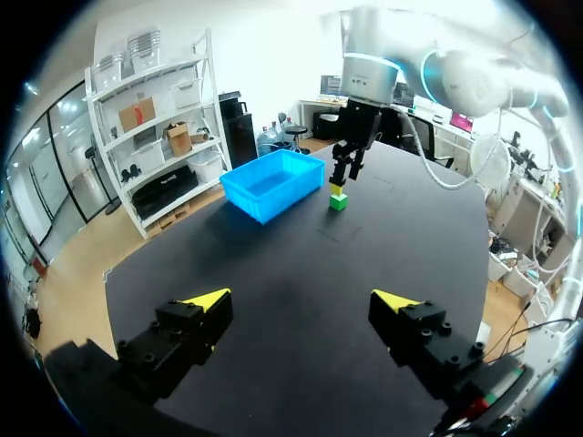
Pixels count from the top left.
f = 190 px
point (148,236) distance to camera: 139.8 cm
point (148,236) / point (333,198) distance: 181.3 cm
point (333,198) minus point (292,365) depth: 23.4 cm
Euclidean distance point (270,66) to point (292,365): 286.3 cm
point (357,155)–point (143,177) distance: 163.7 cm
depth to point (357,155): 33.4 cm
